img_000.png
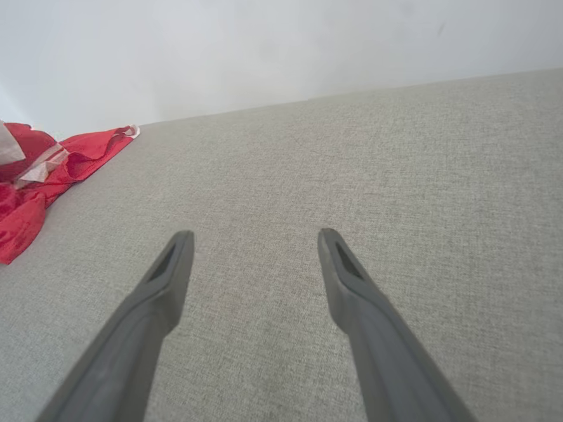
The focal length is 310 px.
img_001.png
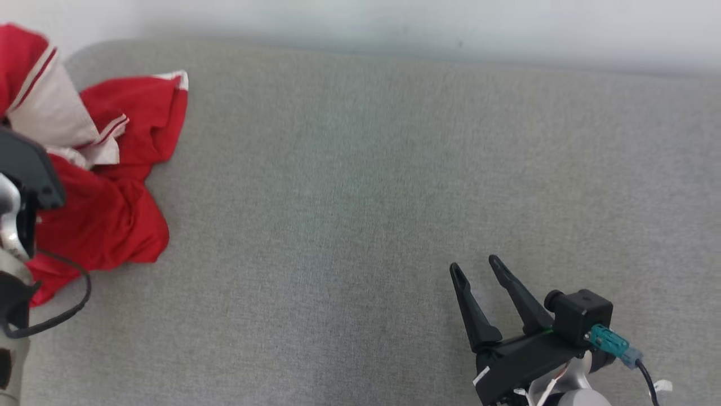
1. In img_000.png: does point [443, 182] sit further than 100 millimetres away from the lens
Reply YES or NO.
YES
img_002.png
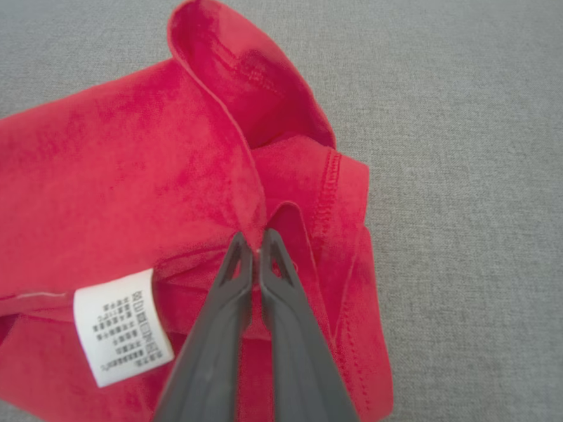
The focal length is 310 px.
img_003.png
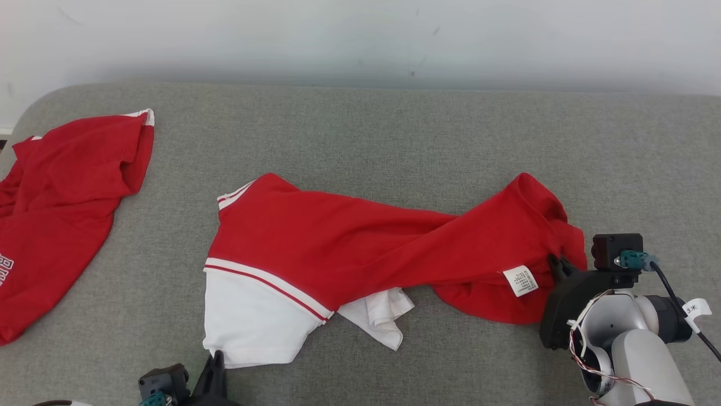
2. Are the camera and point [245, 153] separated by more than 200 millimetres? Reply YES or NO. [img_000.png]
YES
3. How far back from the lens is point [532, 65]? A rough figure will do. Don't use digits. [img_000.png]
Four hundred eleven millimetres
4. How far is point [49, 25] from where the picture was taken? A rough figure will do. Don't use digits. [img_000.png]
Six hundred seventy-one millimetres
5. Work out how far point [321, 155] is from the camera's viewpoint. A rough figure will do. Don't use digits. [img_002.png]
One hundred thirty-one millimetres
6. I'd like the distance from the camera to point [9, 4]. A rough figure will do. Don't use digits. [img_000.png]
Six hundred seventy-five millimetres
